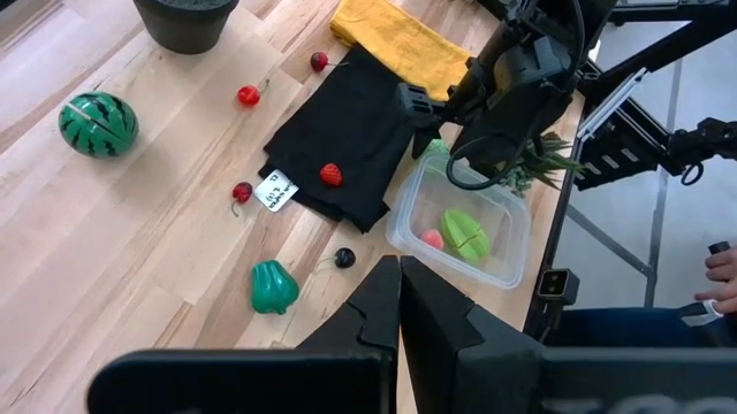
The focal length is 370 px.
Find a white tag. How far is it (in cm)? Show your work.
Location: (278, 189)
Opposite edges: (263, 202), (287, 178)
Size in pixels = √((287 − 263)² + (202 − 178)²) = 34 px
Actual size ≈ 4.1 cm
Depth = focal length × actual size / size in pixels = 370 × 4.1 / 34 = 44.6 cm
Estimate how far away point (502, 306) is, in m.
0.54
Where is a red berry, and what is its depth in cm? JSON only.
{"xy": [331, 176], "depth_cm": 45.6}
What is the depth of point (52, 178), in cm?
35.4
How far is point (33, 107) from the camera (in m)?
0.36
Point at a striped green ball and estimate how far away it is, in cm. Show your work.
Location: (98, 122)
Opposite edges: (98, 92), (98, 156)
Size in pixels = 156 − 92 = 64 px
Actual size ≈ 5.9 cm
Depth = focal length × actual size / size in pixels = 370 × 5.9 / 64 = 34.1 cm
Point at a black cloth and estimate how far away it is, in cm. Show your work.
Location: (347, 130)
Opposite edges: (302, 104), (392, 177)
Size in pixels = √((392 − 302)² + (177 − 104)²) = 116 px
Actual size ≈ 14.9 cm
Depth = focal length × actual size / size in pixels = 370 × 14.9 / 116 = 47.5 cm
